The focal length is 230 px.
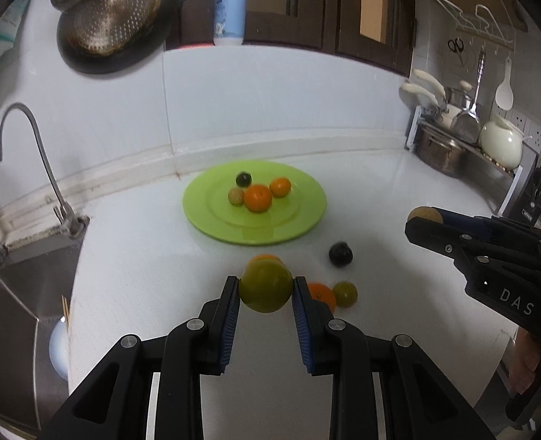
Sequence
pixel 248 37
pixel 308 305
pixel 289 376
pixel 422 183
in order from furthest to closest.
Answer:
pixel 422 183 → pixel 248 37 → pixel 289 376 → pixel 308 305

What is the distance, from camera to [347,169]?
0.465 m

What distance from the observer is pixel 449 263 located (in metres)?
0.264

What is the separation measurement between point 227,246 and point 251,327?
0.363 ft

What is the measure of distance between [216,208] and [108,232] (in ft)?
0.587

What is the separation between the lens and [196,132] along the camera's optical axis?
1.287ft

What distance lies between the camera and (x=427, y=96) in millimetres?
465

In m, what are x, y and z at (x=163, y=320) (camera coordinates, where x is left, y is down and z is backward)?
(0.108, 0.101, -0.191)

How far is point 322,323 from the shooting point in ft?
0.260

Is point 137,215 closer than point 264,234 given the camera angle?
No

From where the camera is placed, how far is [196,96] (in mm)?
347

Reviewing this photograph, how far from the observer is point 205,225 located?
11.02 inches

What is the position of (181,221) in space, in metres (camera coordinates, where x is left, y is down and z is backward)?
(0.129, 0.002, -0.308)

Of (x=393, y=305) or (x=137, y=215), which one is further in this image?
(x=137, y=215)

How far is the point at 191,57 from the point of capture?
0.970 feet

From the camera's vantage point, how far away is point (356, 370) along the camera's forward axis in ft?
0.172

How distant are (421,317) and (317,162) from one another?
0.373 metres

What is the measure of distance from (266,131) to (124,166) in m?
0.301

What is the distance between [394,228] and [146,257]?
365 mm

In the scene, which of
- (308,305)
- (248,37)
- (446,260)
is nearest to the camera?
(308,305)

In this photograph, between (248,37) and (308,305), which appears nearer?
(308,305)

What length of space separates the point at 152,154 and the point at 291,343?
392mm

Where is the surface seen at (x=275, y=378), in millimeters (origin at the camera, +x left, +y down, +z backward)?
(-5, 135, -158)
